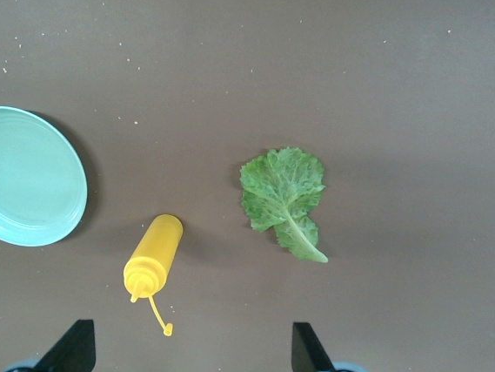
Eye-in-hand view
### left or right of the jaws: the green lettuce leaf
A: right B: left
A

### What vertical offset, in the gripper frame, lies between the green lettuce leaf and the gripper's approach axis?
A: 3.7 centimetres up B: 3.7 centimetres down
A

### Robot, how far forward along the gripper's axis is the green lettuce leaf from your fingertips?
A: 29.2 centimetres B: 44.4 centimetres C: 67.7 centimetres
A

